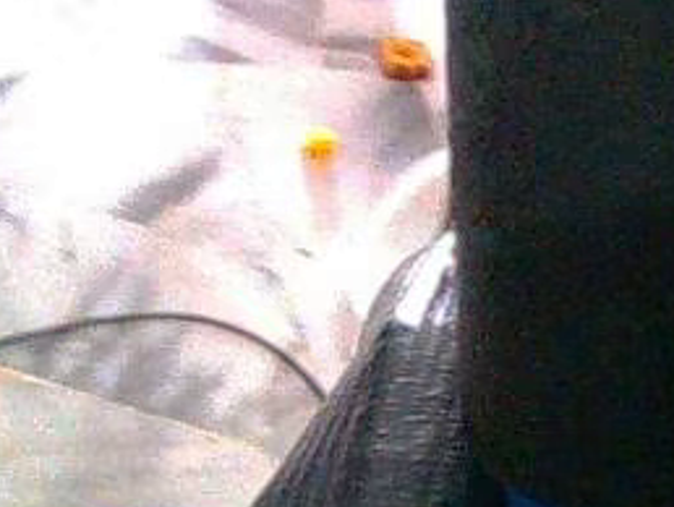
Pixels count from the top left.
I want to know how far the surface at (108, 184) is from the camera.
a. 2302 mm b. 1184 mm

b.

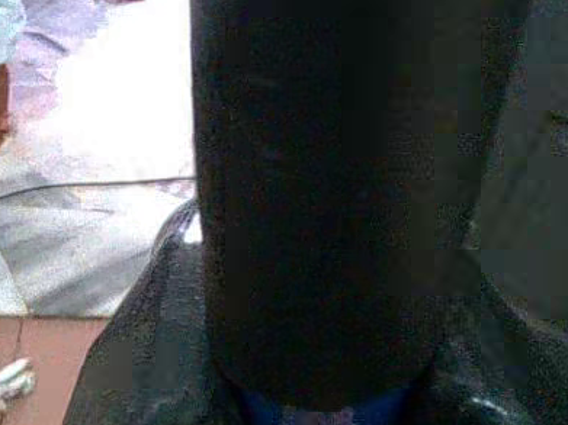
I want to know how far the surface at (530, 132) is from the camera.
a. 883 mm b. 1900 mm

a.

